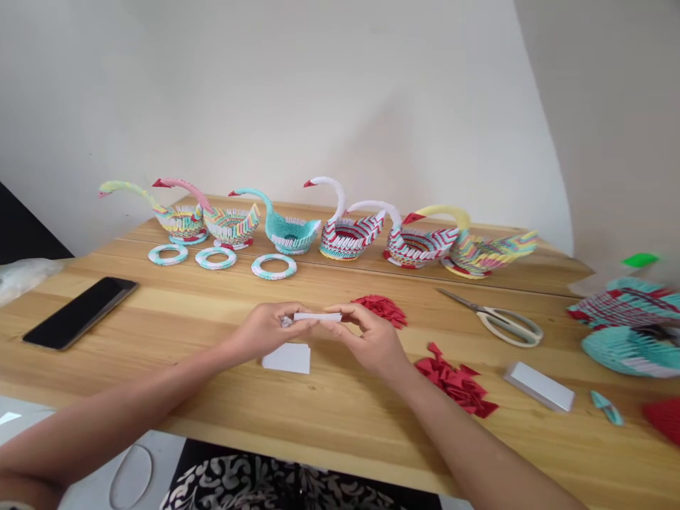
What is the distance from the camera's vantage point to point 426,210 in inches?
20.13

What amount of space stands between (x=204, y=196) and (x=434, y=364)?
22.52 inches

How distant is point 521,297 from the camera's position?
579 mm

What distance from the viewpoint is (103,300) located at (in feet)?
1.27

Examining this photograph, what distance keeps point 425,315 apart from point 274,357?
0.968ft

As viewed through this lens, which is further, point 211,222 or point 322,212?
point 322,212

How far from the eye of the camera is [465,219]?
1.760 feet

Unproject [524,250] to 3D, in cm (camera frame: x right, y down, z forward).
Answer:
(35.8, -1.2, 57.5)

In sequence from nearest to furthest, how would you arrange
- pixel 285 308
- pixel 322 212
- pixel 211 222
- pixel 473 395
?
pixel 285 308
pixel 473 395
pixel 211 222
pixel 322 212

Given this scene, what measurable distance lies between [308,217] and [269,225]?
0.956ft

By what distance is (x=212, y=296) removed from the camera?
0.37 m

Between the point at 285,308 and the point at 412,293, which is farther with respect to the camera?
the point at 412,293

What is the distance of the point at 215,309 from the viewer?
35.0 cm

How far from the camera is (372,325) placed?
0.923 ft

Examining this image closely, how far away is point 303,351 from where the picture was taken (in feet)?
1.04

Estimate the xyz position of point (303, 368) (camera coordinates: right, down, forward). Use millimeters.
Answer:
(-49, 200, 296)

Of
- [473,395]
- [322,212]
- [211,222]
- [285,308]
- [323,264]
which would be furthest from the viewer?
[322,212]

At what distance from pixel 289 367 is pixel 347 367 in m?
0.09

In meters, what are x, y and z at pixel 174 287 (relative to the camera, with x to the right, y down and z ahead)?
(-0.315, 0.085, 0.363)

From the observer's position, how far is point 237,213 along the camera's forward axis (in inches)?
21.21

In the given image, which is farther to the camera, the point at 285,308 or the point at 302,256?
the point at 302,256

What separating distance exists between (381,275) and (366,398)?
310 millimetres

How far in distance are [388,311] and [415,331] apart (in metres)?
0.06
